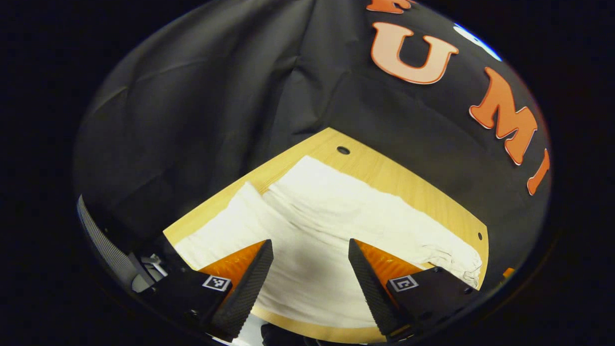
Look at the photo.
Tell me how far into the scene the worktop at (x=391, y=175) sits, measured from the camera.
577 millimeters
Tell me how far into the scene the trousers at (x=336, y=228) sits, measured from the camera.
341 millimeters
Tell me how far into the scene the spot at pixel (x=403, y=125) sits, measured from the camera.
535 millimeters
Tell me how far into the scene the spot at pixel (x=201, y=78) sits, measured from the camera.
326 millimeters
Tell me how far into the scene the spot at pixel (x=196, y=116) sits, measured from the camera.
422 millimeters
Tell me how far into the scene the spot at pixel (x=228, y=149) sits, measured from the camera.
660 millimeters
